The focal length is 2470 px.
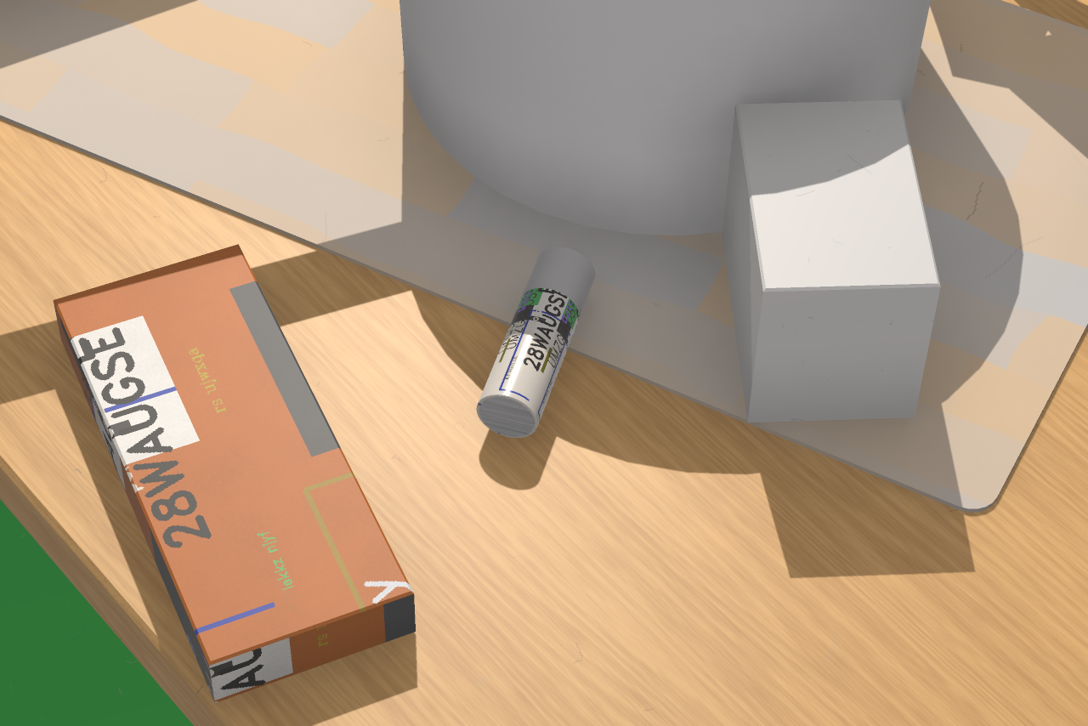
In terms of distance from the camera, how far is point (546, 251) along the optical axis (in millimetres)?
845

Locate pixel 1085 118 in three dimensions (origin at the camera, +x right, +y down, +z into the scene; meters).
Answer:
(0.202, -0.091, 0.920)

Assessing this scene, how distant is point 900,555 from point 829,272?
9.4cm

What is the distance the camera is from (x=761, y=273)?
0.776 metres

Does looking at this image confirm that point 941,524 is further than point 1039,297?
No

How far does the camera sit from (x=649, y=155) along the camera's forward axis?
0.846 m

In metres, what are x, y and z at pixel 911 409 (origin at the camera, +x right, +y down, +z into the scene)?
(0.122, 0.015, 0.819)

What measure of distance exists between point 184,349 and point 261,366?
0.087ft

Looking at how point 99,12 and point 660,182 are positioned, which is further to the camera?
point 99,12

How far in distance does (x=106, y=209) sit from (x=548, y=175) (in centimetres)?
16.0

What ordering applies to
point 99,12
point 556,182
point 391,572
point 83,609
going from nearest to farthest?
point 391,572
point 556,182
point 99,12
point 83,609

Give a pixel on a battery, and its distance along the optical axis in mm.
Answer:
[536, 343], 815 mm

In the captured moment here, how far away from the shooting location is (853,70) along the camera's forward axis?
845 mm

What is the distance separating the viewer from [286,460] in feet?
2.567

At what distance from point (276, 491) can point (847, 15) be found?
0.806 ft

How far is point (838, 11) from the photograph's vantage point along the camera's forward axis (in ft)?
2.671

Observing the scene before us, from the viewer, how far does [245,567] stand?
75.5 cm

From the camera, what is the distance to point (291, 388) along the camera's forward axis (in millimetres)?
802
